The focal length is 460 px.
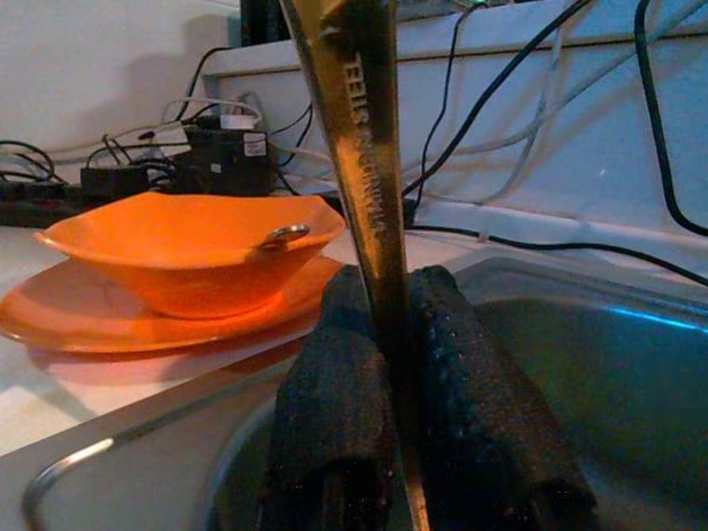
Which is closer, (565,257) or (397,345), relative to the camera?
(397,345)

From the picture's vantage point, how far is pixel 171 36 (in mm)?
766

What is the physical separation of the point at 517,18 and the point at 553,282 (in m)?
0.247

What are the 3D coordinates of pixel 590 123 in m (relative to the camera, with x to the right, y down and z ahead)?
(0.218, -0.131, 0.409)

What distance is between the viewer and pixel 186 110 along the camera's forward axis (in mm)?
787

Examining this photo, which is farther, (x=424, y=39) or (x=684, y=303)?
(x=424, y=39)

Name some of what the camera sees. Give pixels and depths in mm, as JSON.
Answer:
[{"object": "metal utensil", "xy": [367, 151], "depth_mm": 64}]

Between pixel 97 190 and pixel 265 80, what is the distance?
0.320 m

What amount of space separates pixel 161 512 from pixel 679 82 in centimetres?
44.6

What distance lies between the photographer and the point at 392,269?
7.0 cm

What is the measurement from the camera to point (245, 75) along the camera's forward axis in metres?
0.744

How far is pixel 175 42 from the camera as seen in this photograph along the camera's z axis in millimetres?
771

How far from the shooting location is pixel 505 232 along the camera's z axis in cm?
48.1

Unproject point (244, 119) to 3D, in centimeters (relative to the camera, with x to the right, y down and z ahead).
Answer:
(-16.7, -22.2, 68.1)

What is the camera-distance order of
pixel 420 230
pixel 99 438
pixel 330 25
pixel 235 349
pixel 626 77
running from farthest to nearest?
pixel 420 230
pixel 626 77
pixel 235 349
pixel 99 438
pixel 330 25

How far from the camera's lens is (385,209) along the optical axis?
6.7 cm

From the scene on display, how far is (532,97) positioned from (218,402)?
0.405 metres

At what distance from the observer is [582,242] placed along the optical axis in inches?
16.94
